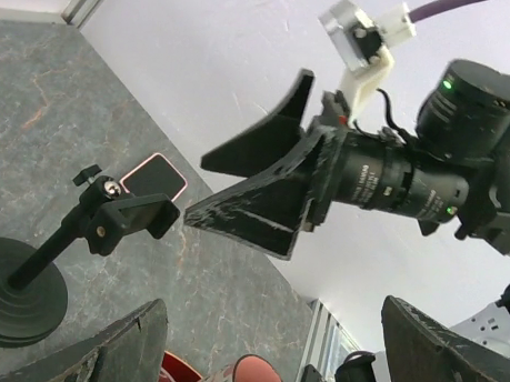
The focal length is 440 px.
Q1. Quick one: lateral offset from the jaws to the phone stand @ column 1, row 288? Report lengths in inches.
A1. 10.1 in to the left or so.

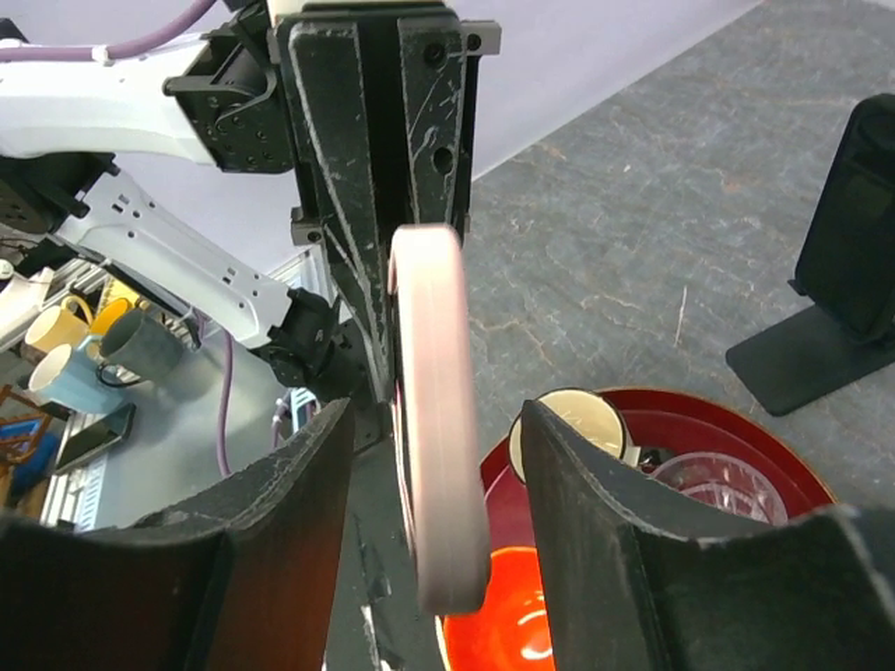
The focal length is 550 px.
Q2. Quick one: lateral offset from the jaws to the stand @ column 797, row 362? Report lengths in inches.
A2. 11.3 in to the right or so.

